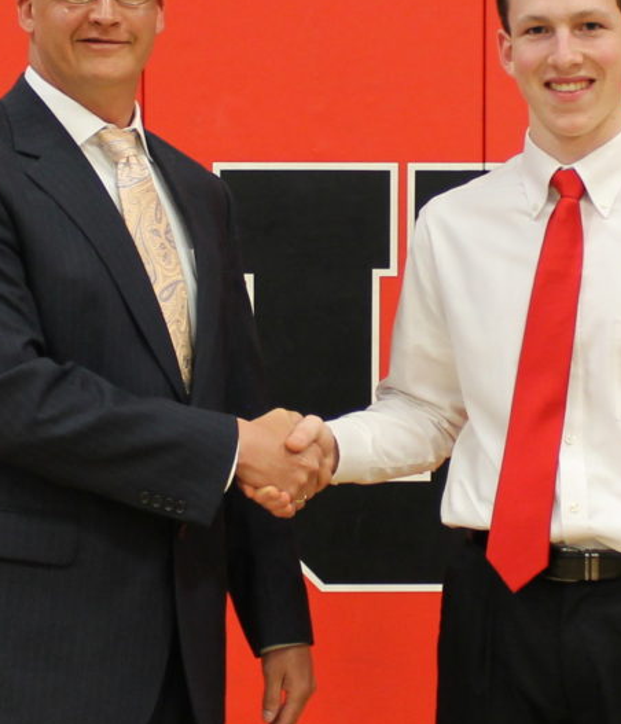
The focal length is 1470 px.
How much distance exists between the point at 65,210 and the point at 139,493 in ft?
1.19

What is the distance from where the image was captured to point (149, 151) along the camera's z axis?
79.4 inches

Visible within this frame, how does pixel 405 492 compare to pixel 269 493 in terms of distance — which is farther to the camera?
pixel 405 492

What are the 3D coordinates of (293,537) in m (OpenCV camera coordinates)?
(-0.02, 0.25, 2.07)

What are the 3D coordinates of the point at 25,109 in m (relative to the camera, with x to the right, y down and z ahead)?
(-0.36, -0.32, 1.90)

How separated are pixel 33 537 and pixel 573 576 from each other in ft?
2.18

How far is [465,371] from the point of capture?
6.38ft

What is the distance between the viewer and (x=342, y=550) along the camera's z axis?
2.92m

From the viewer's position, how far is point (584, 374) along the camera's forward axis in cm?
184

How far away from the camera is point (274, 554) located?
6.79 feet

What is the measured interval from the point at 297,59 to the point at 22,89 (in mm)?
1056

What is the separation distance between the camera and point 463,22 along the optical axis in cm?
287

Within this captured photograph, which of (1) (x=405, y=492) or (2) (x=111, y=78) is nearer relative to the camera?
(2) (x=111, y=78)

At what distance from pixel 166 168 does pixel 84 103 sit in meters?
0.14

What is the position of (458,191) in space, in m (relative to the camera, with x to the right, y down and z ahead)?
(0.20, -0.23, 2.02)

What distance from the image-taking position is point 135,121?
2.00 m

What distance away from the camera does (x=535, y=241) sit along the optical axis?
191cm

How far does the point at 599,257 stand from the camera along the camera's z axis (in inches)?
73.3

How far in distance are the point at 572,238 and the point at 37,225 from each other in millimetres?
667

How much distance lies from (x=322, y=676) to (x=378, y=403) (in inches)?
38.4
